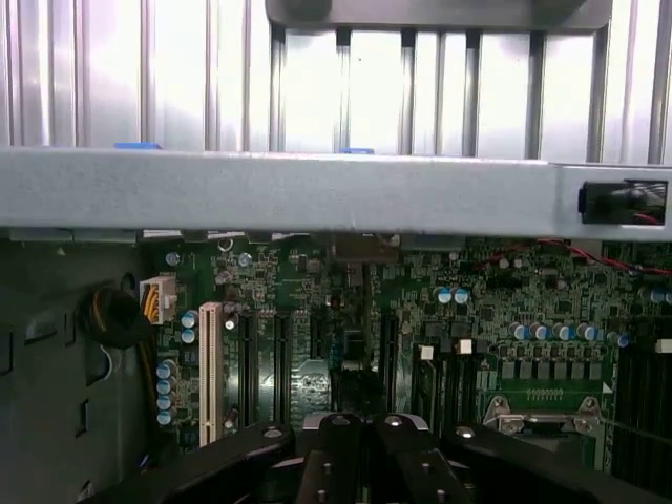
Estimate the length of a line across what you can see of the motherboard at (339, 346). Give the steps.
Physical span ~ 27.3 cm
Edges: (156, 340), (618, 356)
Span in pixels = sqrt((618 - 156)**2 + (356 - 340)**2) = 462 px
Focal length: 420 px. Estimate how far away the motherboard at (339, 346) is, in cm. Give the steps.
Distance = focal length * physical span / span in pixels = 420 * 27.3 / 462 = 24.8 cm
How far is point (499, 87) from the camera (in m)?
0.25
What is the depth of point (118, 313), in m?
0.19
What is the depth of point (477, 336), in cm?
24.2
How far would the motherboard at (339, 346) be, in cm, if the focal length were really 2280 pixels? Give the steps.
Distance = focal length * physical span / span in pixels = 2280 * 27.3 / 462 = 134.7 cm
